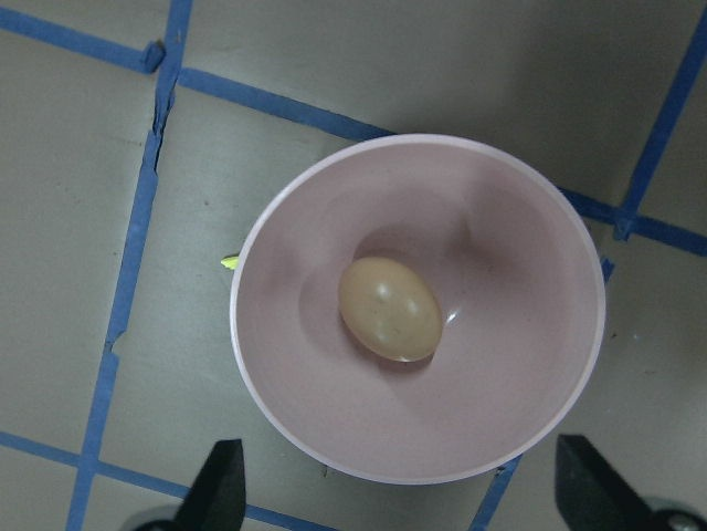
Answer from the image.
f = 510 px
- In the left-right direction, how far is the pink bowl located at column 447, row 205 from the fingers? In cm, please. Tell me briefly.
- Approximately 3.1cm right.
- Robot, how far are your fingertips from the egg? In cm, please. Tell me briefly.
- Close to 8.7cm.
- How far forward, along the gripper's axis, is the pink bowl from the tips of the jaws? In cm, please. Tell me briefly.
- 9.1cm in the pointing direction.
